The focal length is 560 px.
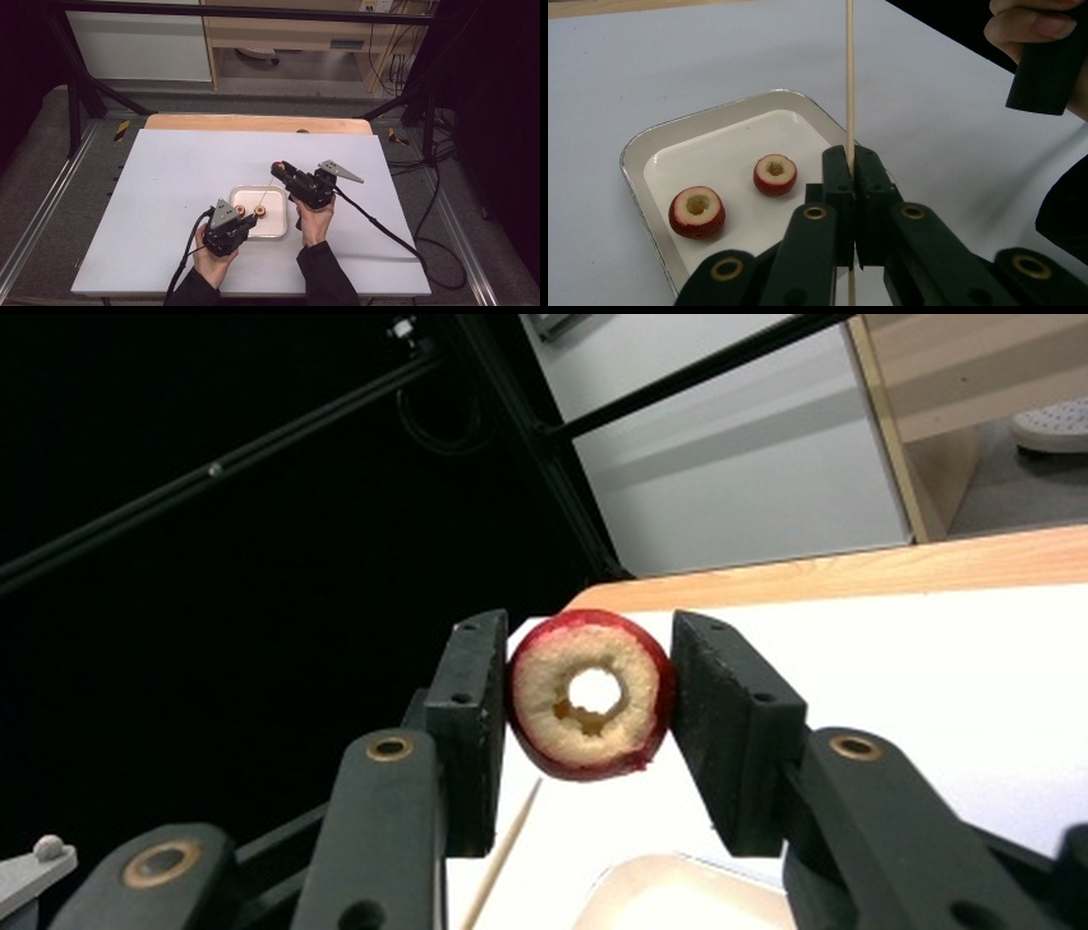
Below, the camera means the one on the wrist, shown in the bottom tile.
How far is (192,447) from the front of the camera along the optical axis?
1134 millimetres

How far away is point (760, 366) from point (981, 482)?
2.783ft

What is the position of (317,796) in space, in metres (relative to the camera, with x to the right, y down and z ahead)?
(-0.513, 0.400, 1.261)

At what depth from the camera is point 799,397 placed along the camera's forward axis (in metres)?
1.39

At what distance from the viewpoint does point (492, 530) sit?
1.61m

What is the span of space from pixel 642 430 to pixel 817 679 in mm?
1495

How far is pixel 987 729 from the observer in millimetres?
246

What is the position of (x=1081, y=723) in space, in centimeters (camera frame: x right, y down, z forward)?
(22.0, 4.2, 22.7)

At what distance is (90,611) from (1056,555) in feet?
4.36

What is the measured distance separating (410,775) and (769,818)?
4.8 cm

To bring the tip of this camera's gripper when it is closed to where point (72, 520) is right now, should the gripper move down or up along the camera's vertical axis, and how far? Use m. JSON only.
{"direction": "up", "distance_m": 0.190}

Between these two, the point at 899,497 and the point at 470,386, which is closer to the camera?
the point at 899,497

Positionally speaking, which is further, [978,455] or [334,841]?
[978,455]

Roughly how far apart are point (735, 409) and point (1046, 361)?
0.62 metres

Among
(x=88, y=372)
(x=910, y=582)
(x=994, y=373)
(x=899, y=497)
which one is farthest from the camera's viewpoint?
(x=899, y=497)

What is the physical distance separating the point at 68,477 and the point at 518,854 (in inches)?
45.44

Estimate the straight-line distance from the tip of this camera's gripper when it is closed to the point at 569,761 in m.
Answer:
0.03

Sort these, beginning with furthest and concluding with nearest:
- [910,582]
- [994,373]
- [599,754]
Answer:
1. [994,373]
2. [910,582]
3. [599,754]

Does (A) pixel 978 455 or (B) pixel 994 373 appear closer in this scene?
(B) pixel 994 373

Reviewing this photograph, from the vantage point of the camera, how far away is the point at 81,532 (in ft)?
3.27

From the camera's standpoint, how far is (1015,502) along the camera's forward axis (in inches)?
59.31

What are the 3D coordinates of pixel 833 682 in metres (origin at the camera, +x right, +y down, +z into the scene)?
(0.166, 0.035, 0.319)

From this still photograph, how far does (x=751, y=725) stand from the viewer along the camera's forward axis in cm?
7.1

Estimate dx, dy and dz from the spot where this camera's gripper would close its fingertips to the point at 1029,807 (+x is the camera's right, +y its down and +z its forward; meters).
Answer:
(0.176, 0.064, 0.098)

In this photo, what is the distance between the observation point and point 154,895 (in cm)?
5.0

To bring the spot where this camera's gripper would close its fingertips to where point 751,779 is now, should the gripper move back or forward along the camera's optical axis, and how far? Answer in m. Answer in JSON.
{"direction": "back", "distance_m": 0.039}

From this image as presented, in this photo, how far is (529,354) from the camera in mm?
1541
